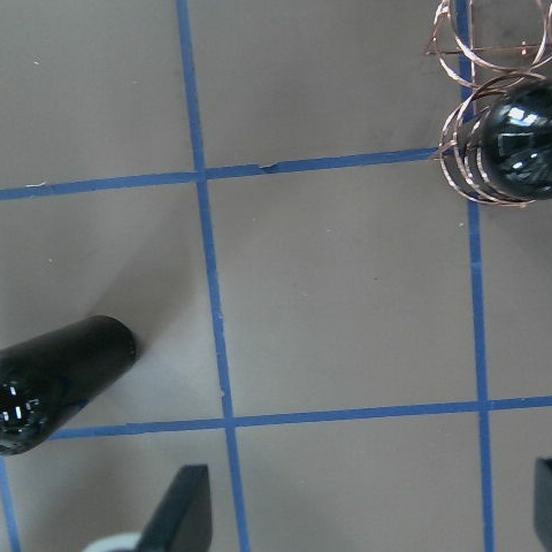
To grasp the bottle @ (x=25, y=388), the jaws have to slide left.
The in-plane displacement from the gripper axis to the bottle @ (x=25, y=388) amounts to 21 centimeters to the left and 3 centimeters down.
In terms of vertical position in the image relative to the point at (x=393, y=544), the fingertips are further up.
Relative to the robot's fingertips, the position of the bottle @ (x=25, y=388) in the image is higher.
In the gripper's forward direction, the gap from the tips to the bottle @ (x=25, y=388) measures 19 centimeters.
